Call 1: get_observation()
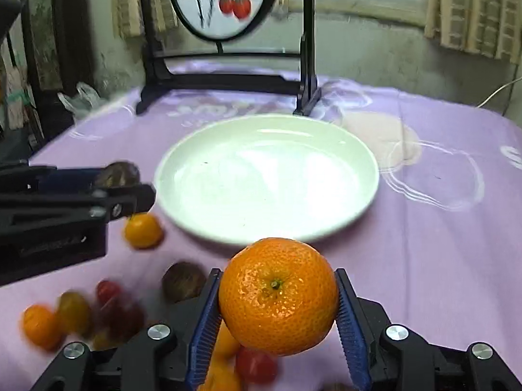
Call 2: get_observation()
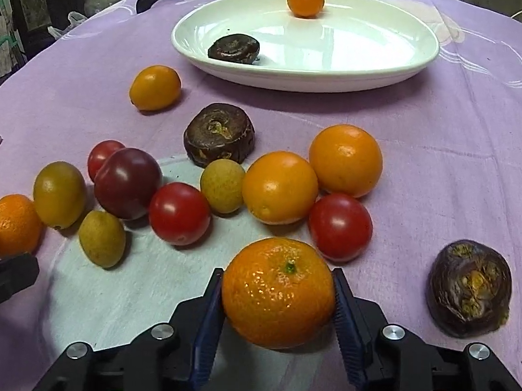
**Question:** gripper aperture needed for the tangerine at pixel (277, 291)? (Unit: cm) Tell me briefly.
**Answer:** It's about 4 cm across.

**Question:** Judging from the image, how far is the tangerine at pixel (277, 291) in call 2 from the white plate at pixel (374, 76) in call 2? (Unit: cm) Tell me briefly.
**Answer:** Best guess: 15 cm.

